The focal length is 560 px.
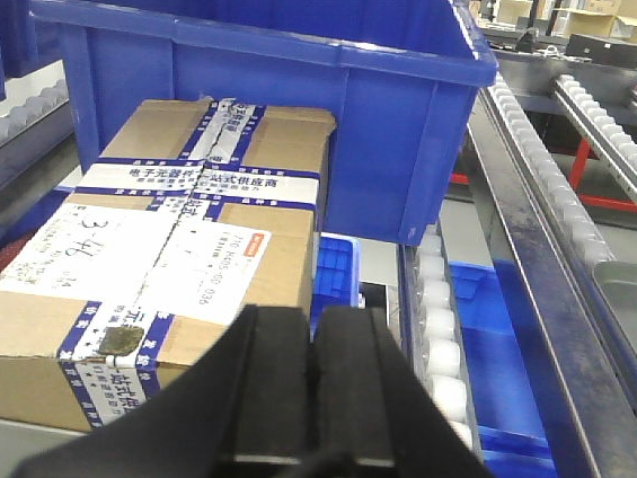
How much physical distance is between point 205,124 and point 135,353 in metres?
0.210

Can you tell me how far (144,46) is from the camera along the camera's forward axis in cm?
41.1

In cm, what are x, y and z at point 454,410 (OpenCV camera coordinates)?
(8.7, 11.0, 36.3)

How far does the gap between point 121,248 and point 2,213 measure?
0.936 feet

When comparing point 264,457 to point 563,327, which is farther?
point 563,327

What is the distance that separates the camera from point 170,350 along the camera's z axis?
0.257 meters

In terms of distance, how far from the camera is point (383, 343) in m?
0.106

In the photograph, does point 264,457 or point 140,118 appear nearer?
point 264,457

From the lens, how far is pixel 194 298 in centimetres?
27.7

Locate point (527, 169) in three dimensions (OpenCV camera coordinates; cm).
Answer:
(24.3, -8.1, 65.9)

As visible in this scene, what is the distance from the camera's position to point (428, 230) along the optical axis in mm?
507

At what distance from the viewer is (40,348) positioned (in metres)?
0.257

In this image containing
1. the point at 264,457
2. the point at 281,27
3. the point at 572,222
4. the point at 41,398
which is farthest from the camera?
the point at 281,27

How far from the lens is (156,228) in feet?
1.020

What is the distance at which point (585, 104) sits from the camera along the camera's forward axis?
0.982 metres

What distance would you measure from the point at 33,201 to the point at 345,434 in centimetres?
55.2

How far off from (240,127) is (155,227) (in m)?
0.123

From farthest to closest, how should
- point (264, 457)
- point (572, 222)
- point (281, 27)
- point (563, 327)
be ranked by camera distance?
point (281, 27)
point (572, 222)
point (563, 327)
point (264, 457)

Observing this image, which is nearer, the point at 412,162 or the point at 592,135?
the point at 412,162

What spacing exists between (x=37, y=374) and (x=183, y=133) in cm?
20.6

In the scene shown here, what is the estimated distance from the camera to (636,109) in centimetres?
112.1

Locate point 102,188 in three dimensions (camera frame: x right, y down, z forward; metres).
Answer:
(-0.134, -0.031, 0.341)

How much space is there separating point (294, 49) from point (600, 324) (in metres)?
0.292
